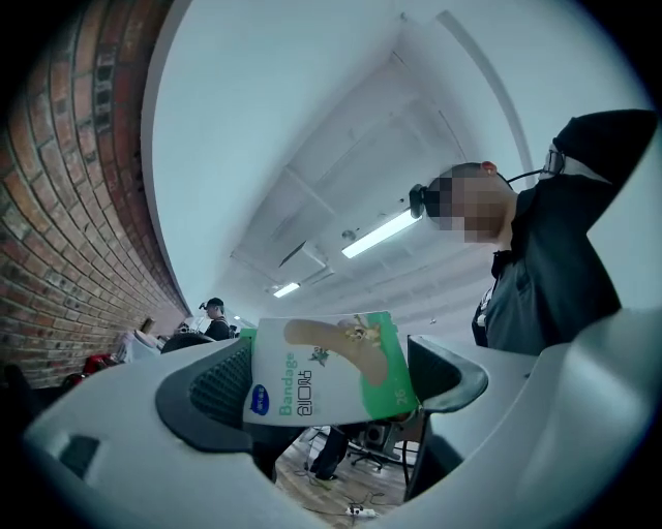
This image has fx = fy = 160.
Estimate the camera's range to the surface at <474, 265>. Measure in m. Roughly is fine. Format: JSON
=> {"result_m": 2.5}
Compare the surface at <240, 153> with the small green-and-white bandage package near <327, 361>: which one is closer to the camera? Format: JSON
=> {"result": "small green-and-white bandage package near <327, 361>"}
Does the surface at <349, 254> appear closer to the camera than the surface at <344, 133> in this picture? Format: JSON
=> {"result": false}
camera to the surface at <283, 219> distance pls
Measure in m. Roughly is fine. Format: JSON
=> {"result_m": 2.6}
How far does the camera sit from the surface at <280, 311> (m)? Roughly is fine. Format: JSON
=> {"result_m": 5.0}
